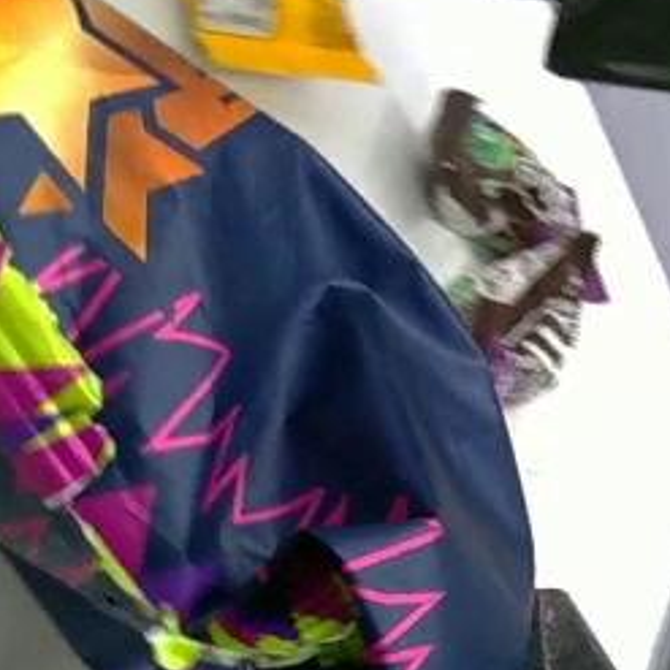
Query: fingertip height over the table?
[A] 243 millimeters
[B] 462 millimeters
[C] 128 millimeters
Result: C
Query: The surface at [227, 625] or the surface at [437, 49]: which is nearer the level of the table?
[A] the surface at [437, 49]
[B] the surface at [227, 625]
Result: A
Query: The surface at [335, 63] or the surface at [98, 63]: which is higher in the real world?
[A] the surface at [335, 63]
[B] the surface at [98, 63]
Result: B
